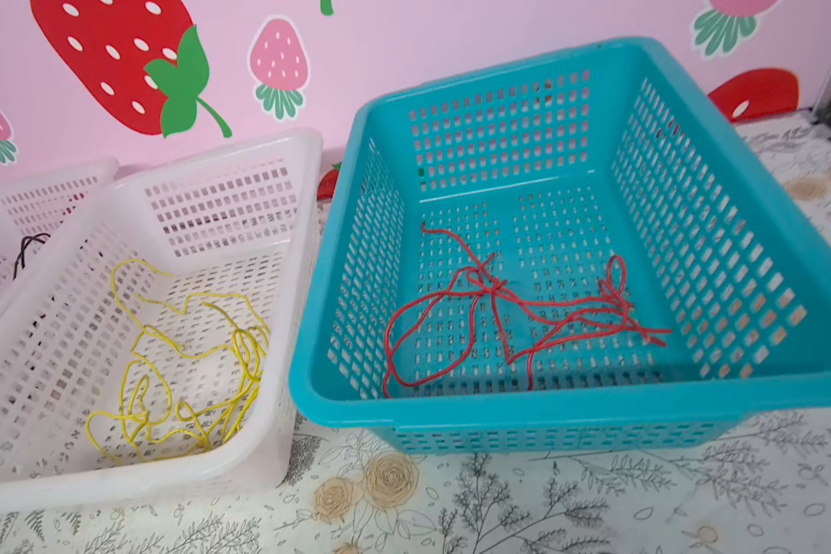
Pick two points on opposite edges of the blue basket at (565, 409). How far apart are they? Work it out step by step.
Physical size ≈ 26.5 cm
Edges: (300, 327), (797, 207)
Size in the image = sqrt((797 - 300)^2 + (327 - 207)^2) = 511 px
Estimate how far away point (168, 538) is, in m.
0.32
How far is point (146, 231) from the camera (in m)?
0.51
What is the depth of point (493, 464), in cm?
29.3
